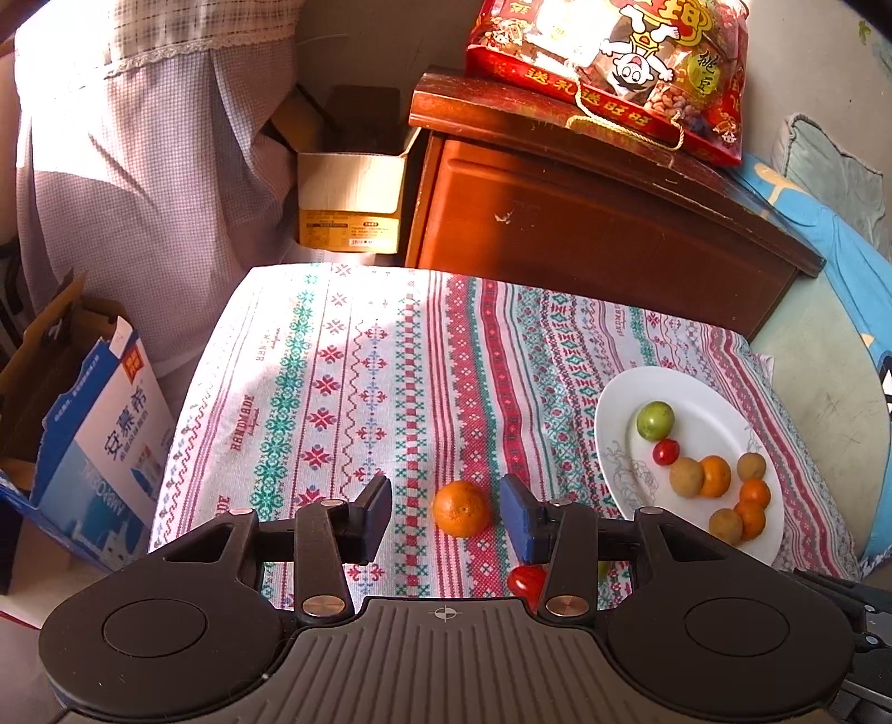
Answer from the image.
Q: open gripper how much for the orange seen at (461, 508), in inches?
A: The orange seen at (461, 508): about 1.3 inches.
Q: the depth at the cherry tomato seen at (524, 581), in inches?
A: Estimated at 7.9 inches.
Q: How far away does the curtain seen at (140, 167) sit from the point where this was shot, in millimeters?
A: It's 292 millimeters away.
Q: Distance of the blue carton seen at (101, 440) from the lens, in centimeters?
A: Around 32.3 centimeters.
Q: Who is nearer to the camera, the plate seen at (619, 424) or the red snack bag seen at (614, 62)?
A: The plate, it seems.
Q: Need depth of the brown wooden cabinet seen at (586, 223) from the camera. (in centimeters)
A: It's 34.3 centimeters away.
